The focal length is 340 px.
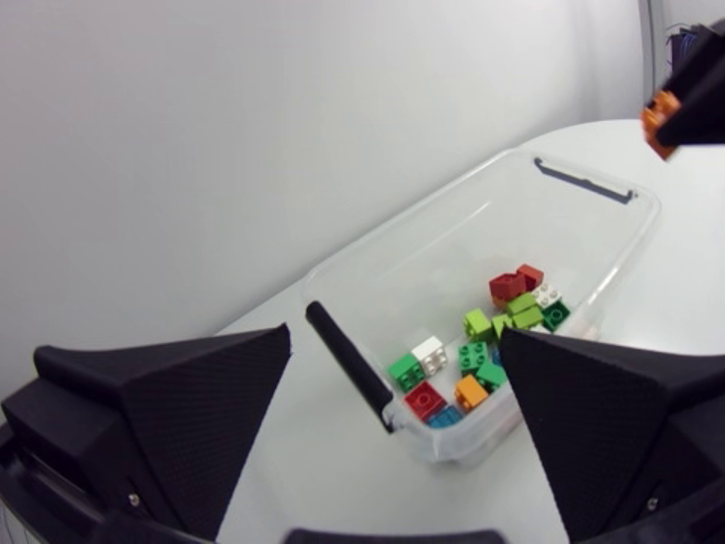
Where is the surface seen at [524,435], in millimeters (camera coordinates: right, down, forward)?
(154, 165, 281)

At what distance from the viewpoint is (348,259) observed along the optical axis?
0.29 metres

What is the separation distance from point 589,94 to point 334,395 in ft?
3.49

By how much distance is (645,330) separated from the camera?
0.30 metres

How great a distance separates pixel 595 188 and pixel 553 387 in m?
0.29

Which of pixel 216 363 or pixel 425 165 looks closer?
pixel 216 363

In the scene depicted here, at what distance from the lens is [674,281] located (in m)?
0.31

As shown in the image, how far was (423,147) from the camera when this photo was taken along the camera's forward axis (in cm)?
60.0

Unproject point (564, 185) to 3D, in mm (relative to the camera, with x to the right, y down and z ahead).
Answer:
(209, -88, 303)

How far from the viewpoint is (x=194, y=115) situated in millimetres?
396

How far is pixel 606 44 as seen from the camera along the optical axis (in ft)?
2.33

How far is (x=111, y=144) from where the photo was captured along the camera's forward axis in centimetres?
35.2

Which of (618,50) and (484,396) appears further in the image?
(618,50)

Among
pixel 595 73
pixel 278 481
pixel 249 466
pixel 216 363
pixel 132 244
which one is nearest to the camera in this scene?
pixel 216 363

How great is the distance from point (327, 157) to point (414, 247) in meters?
0.28

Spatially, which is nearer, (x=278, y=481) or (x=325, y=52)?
(x=278, y=481)

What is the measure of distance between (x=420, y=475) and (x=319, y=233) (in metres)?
0.41

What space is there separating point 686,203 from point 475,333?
47.3 cm

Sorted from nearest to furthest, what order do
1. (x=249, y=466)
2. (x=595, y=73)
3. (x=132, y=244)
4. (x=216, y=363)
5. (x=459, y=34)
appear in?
(x=216, y=363)
(x=249, y=466)
(x=132, y=244)
(x=459, y=34)
(x=595, y=73)

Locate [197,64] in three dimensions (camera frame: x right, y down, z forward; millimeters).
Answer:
(-232, -272, 361)

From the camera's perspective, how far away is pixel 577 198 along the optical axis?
29.6 cm

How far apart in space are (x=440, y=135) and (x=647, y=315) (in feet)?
1.57

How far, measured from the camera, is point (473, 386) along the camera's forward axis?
0.31 metres
